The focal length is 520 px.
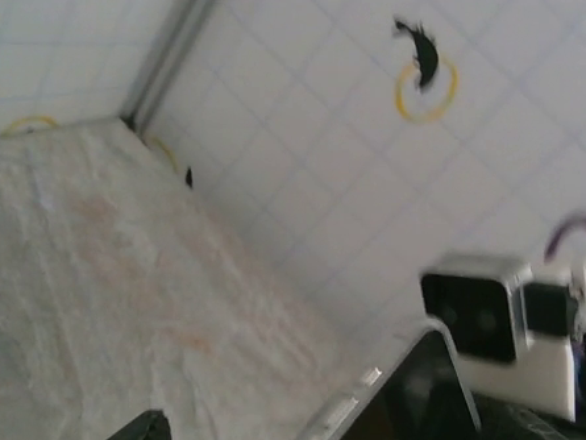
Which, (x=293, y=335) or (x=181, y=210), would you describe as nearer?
(x=293, y=335)

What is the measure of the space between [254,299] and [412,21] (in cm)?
37.2

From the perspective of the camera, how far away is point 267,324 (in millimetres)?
617

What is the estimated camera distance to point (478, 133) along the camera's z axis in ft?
1.949

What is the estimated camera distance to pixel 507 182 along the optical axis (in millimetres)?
596

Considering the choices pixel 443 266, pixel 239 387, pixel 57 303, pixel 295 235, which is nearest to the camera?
pixel 443 266

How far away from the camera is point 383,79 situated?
623 millimetres

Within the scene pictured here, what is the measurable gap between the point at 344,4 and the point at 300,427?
48.2cm

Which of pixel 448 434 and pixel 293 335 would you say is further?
pixel 293 335

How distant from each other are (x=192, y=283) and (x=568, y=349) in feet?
1.500

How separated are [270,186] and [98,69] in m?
0.259

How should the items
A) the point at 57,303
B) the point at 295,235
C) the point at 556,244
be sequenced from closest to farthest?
the point at 57,303
the point at 556,244
the point at 295,235

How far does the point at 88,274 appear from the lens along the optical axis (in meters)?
0.523

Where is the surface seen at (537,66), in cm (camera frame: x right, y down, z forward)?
(26.3, -16.4, 54.7)

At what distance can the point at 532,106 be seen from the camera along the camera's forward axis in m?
0.561

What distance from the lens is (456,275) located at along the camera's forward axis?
0.683 feet

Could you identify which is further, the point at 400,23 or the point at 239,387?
the point at 400,23

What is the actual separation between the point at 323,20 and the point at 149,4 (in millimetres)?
208

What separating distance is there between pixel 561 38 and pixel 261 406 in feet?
1.620

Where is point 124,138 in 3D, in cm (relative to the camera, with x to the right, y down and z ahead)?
(-22.2, -10.6, 70.6)

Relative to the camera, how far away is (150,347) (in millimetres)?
503

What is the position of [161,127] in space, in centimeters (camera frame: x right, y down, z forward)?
(-19.2, -13.5, 78.4)

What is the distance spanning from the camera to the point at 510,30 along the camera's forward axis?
55.0cm
